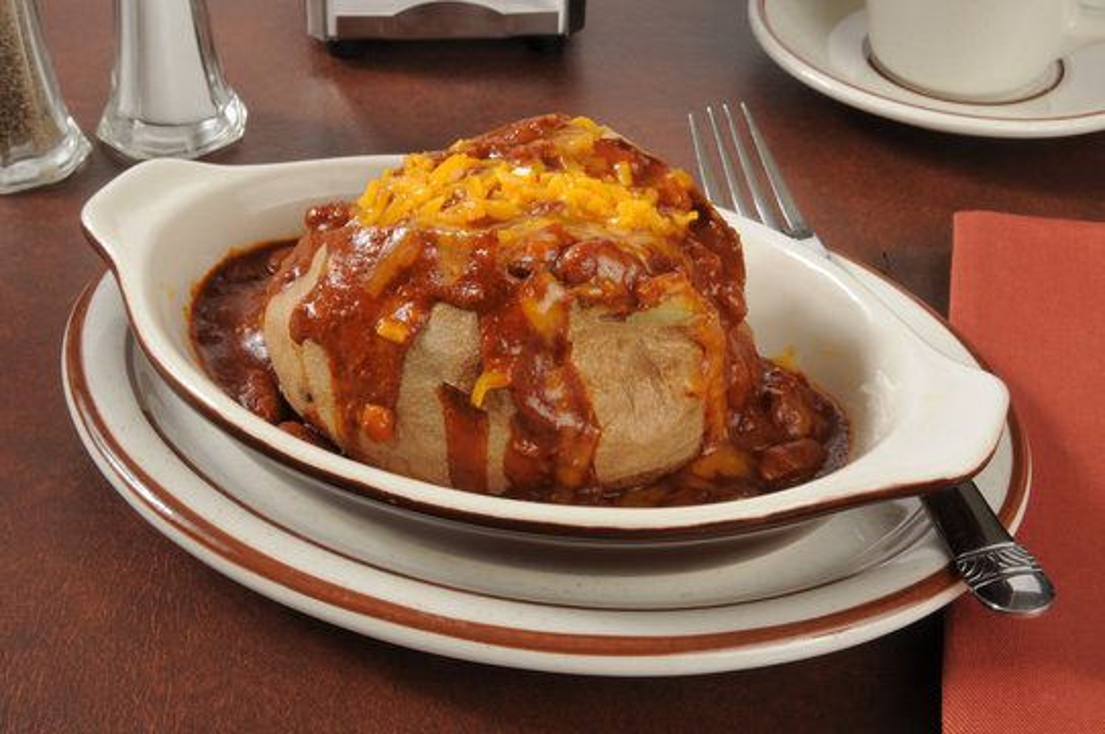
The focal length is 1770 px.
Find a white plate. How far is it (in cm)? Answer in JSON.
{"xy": [488, 586], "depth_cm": 44.8}
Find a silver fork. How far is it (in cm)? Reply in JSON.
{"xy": [944, 506], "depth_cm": 46.5}
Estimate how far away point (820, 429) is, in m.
0.524
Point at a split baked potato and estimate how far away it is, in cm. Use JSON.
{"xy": [539, 327], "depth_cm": 46.6}
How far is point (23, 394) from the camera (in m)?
0.551
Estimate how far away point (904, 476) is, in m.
0.435
